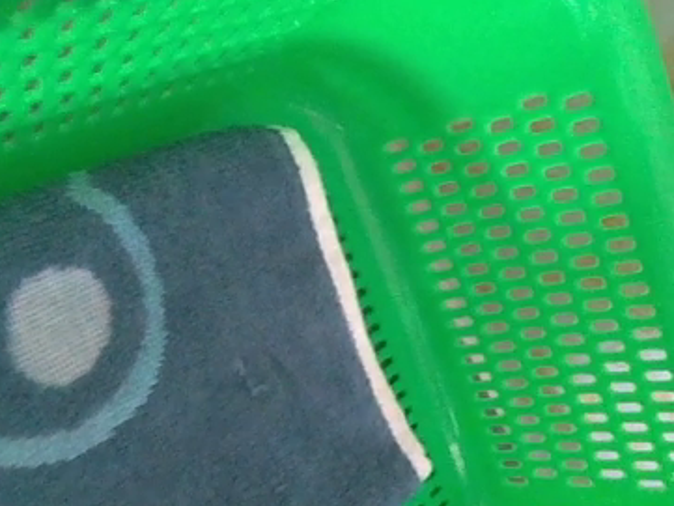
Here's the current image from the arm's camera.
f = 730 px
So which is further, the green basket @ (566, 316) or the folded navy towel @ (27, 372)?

The green basket is more distant.

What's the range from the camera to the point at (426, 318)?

I'd say 25.1 cm.

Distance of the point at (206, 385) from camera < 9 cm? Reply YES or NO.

NO.

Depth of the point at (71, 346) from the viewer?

Estimated at 17.0 cm.

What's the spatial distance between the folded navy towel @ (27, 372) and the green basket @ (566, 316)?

15.0 cm

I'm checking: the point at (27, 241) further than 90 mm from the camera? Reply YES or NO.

YES.

